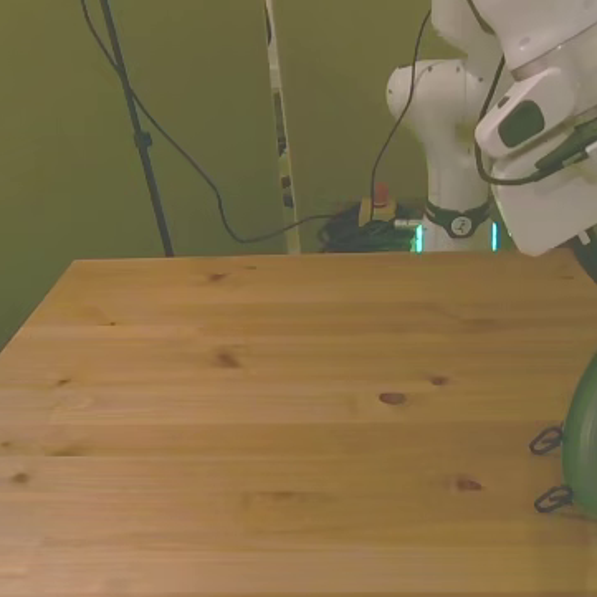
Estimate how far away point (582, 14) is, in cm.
39.5
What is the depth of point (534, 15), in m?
0.40
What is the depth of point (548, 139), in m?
0.44
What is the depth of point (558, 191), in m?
0.46
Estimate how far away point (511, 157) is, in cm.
43.8
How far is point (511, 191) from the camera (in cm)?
45.4
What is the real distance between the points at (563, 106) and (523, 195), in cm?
6.8
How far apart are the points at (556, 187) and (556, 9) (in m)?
0.12
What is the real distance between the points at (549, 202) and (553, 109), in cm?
6.8
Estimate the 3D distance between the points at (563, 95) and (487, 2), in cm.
7.7
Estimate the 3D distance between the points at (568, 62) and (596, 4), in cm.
3.6
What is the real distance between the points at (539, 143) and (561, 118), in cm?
2.3
